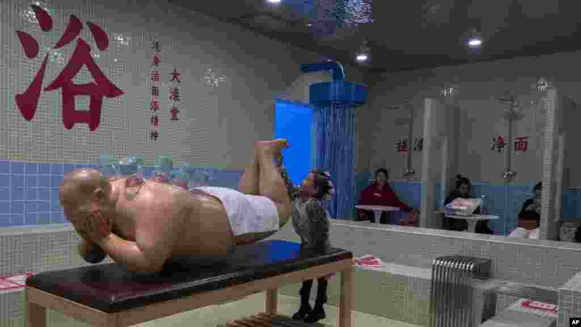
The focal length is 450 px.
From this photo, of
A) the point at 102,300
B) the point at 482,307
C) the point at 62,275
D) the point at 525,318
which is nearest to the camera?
the point at 102,300

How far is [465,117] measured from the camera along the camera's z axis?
24.0 feet

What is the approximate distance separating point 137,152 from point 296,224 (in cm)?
255

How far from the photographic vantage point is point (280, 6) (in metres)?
4.86

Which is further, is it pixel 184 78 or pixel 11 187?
pixel 184 78

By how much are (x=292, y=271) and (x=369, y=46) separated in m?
4.97

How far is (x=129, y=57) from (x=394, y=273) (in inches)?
125

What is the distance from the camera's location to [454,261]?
2773 mm

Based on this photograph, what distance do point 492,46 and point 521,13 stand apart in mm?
1407

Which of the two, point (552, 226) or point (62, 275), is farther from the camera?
point (552, 226)

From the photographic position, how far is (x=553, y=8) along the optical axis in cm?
477

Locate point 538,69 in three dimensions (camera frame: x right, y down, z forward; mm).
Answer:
(3714, -1405, 6758)

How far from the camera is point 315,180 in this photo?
8.27 feet

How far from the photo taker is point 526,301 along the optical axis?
2504 millimetres

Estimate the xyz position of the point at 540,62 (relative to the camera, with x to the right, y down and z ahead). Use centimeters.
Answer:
(374, -151, 675)

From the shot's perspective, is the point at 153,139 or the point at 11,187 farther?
the point at 153,139

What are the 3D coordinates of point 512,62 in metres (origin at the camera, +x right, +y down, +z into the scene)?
(3.43, -1.56, 6.98)

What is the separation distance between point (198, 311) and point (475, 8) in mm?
4062

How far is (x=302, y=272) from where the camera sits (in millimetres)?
2088

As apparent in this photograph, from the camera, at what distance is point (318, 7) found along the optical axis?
481cm

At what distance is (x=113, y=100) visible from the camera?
4.27 m

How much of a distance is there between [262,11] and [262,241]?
126 inches

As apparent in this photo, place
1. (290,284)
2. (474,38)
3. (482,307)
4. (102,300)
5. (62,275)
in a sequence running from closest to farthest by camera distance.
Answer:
(102,300)
(62,275)
(482,307)
(290,284)
(474,38)
